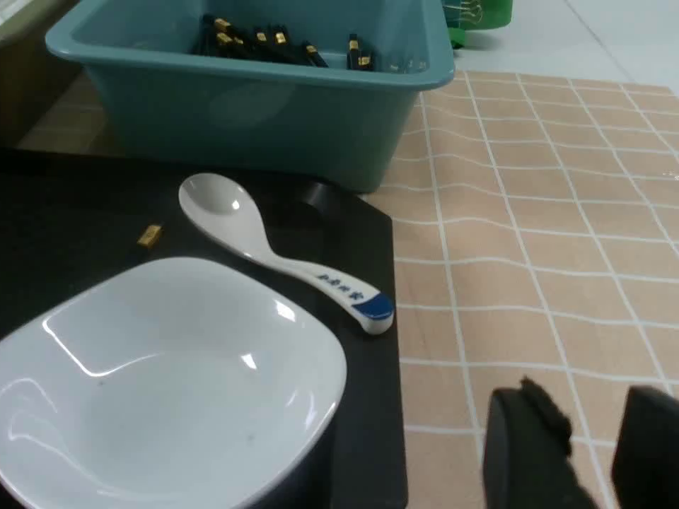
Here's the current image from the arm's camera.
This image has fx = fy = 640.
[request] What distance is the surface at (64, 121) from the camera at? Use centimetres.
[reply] 46.6 centimetres
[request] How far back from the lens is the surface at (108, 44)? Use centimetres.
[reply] 44.8 centimetres
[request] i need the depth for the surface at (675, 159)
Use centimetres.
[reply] 49.9 centimetres
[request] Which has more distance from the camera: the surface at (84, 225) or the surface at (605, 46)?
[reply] the surface at (605, 46)
